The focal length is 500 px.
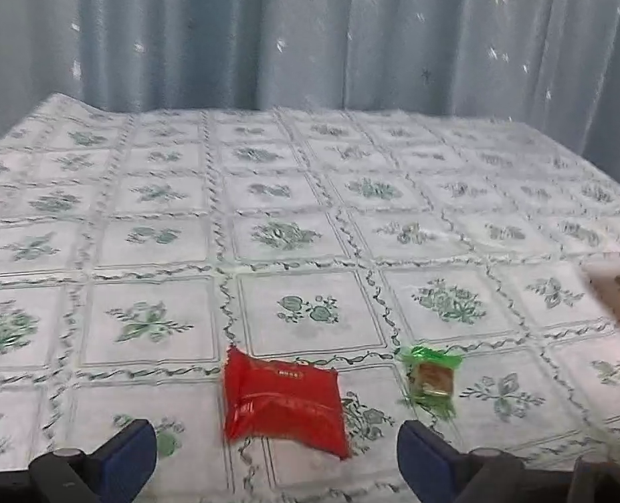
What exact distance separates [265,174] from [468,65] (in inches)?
18.60

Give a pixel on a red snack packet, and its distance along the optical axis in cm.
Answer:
(285,413), 22.2 cm

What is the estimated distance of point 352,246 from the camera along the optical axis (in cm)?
38.5

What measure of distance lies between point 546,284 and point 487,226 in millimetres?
89

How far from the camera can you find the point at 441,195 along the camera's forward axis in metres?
0.486

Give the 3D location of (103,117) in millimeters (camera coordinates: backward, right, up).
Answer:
(-623, -276, 189)

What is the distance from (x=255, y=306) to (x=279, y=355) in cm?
4.5

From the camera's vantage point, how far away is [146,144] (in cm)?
54.0

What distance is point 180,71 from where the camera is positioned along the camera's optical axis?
708 millimetres

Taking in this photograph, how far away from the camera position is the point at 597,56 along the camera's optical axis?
831mm

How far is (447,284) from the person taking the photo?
0.357 meters

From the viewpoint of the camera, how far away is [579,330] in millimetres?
328

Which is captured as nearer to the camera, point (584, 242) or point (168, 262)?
point (168, 262)

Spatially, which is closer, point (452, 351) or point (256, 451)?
point (256, 451)

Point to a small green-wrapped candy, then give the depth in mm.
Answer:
(432, 379), 261 mm

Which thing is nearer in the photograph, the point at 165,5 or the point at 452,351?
the point at 452,351

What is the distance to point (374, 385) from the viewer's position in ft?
0.887

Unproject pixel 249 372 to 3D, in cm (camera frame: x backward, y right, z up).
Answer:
(-23.2, -2.9, -5.7)

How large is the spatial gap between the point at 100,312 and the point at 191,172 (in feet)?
0.713
